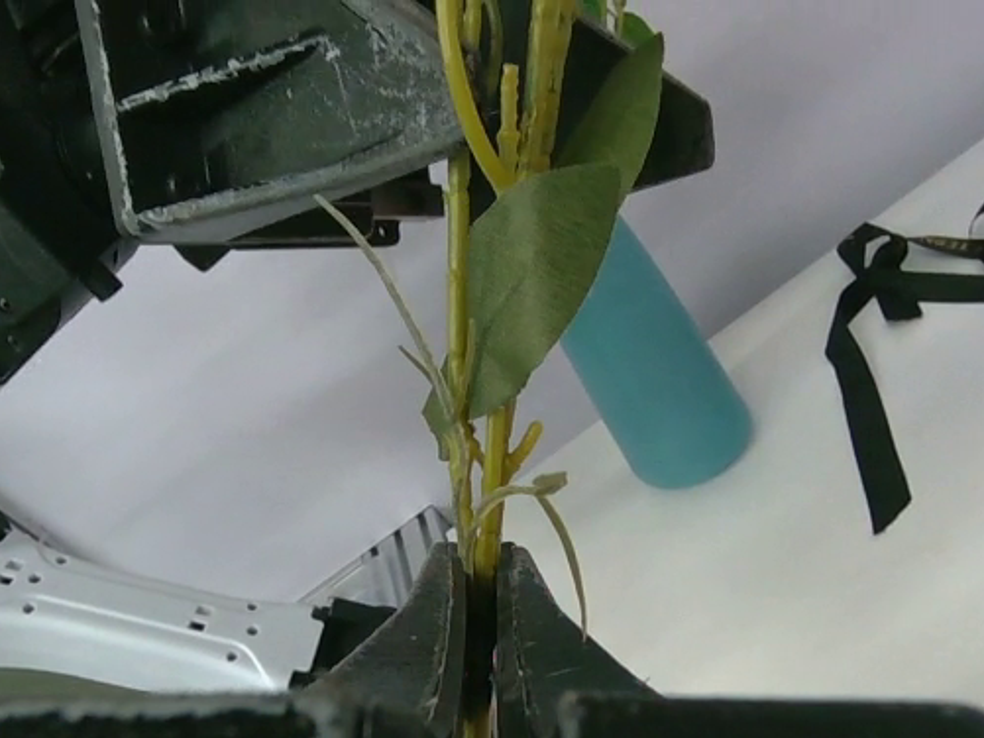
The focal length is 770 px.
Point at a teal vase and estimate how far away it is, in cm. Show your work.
Position in the image: (666, 401)
Endpoints: (589, 396), (698, 329)
Size in the image = sqrt((698 - 589)**2 + (396 - 329)**2) = 128 px
Real size ~ 8.8 cm
Depth = focal length * real size / size in the image = 770 * 8.8 / 128 = 52.9 cm
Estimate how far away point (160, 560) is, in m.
0.741
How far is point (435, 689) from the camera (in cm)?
7.9
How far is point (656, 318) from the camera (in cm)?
51.0
